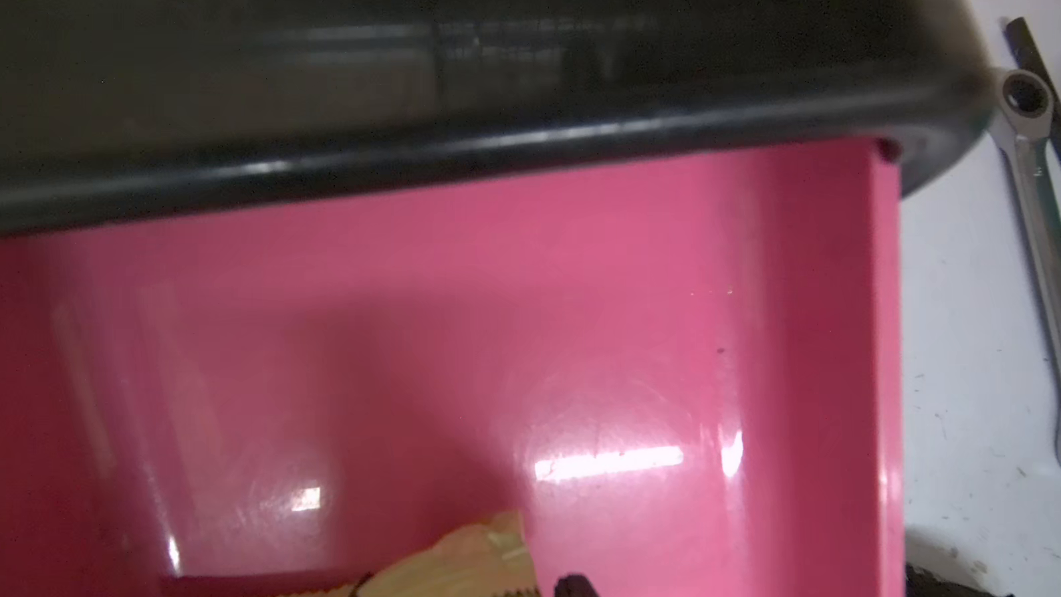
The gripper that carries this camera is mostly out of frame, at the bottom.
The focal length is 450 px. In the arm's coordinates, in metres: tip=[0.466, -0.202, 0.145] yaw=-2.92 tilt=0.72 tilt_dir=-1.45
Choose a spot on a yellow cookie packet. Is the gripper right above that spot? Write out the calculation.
Yellow cookie packet: at (461, 564)
Spot straight below the gripper: (475, 595)
Gap right in the image ≈ -0.004 m
Gap up in the image ≈ 0.008 m
Image right, in the arm's axes = (cos(yaw), sin(yaw)) = (cos(-2.92), sin(-2.92)) = (-0.976, -0.220)
Image up, in the arm's axes = (-sin(yaw), cos(yaw)) = (0.220, -0.976)
Move = gap right × image right + gap up × image up = -0.004 × (-0.976, -0.220) + 0.008 × (0.220, -0.976) = (0.006, -0.007) m
Target = tip + move = (0.466, -0.202) + (0.006, -0.007) = (0.472, -0.209) m
Distance to move = √(0.006² + (-0.007)²) = 0.009 m
Lined up (within 0.02 m)? 0.009 < 0.02, so yes
